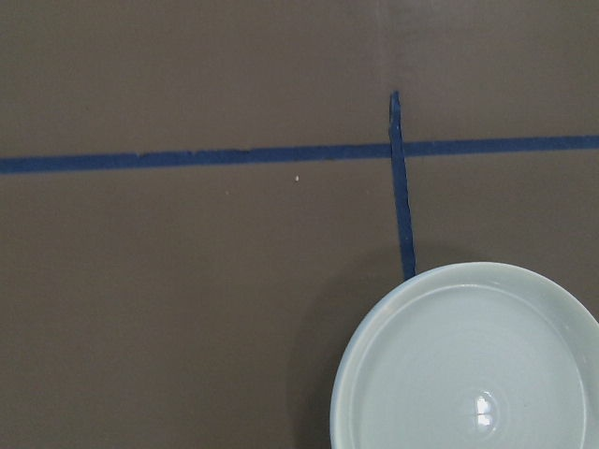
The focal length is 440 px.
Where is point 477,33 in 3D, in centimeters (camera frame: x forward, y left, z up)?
(33.8, -13.7, 15.3)

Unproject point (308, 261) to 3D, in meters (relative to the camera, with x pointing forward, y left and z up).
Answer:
(0.303, -0.007, -0.020)

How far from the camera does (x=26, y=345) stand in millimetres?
281

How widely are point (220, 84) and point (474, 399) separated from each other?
0.277m

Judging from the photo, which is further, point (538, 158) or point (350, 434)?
point (538, 158)

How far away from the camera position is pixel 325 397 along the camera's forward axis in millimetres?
292

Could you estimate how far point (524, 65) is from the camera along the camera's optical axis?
33.8 cm

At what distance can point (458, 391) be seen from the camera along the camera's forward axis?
29.0 cm

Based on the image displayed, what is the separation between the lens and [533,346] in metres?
0.298

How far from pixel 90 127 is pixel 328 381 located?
0.774ft

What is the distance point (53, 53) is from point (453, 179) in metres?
0.295

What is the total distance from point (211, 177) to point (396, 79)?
0.153m

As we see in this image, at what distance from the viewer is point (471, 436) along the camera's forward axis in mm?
287

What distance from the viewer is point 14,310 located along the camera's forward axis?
28.3 cm

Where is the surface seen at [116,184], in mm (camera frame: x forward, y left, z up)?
(298, 123, 33)

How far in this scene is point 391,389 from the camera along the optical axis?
0.936 ft

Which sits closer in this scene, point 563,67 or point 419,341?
point 419,341

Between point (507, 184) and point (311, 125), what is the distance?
15.0cm

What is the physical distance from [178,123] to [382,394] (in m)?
0.228

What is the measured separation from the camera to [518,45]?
339 mm
